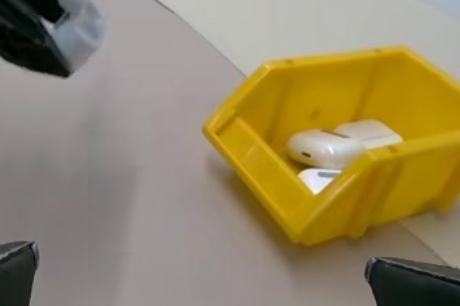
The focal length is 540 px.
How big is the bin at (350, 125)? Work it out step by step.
Real size ≈ 14.7 cm
Endpoints: (284, 60), (434, 209)
Size in the image = √((434 − 284)² + (209 − 60)²) = 211 px
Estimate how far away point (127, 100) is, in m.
0.438
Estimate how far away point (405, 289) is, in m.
0.088
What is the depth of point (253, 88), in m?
0.359
